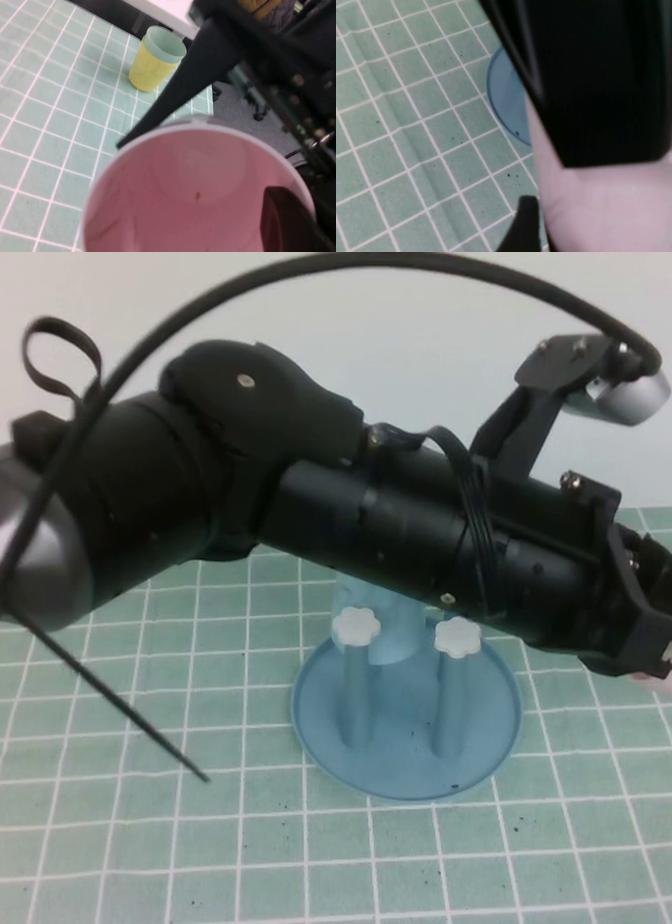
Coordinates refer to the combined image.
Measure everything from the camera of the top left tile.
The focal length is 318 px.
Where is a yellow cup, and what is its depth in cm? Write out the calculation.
Pixel: (155, 58)
Endpoints: (137, 88), (172, 32)
Apparent size = √((172 − 137)² + (88 − 32)²) = 66 px
Real size ≈ 11.8 cm
Distance = focal length × real size ÷ apparent size = 318 × 11.8 ÷ 66 = 56.9 cm
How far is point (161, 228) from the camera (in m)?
0.155
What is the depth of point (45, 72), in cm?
49.6
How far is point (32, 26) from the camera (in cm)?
54.5
